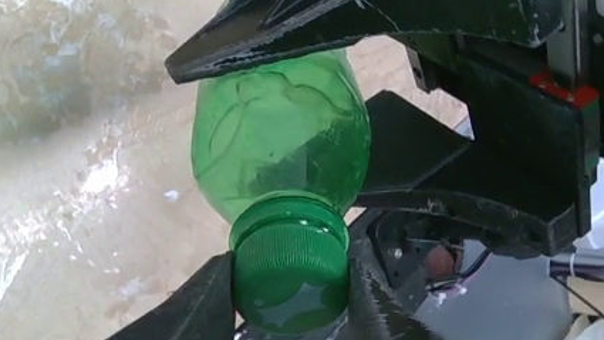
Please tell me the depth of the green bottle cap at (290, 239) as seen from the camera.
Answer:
0.136 m
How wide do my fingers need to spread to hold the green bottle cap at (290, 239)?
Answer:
0.028 m
